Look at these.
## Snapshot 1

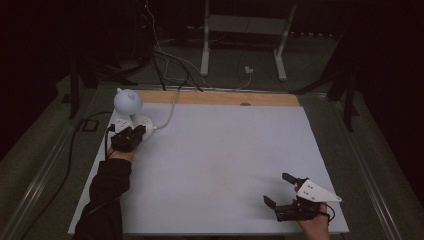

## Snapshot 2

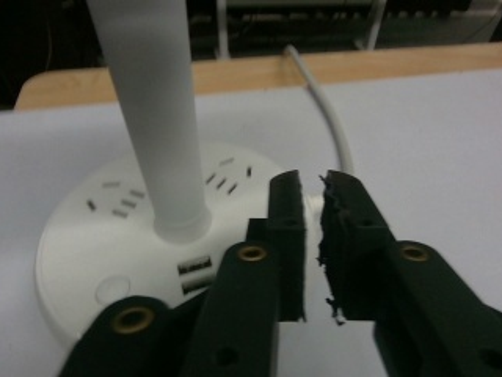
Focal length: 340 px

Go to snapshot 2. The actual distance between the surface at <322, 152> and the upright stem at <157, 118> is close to 14.2 cm.
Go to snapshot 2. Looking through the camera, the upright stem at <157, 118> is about 10.1 cm away.
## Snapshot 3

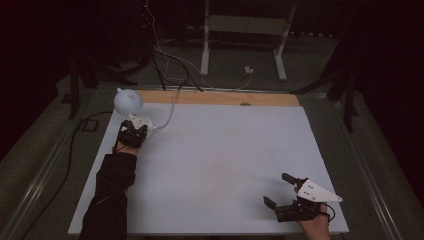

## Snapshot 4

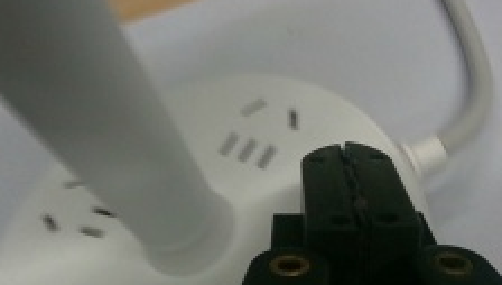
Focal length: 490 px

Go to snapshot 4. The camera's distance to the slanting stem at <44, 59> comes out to 7.1 cm.
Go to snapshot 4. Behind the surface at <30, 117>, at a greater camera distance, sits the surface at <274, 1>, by 14.1 cm.
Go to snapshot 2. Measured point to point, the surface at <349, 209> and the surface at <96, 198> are 11.9 cm apart.
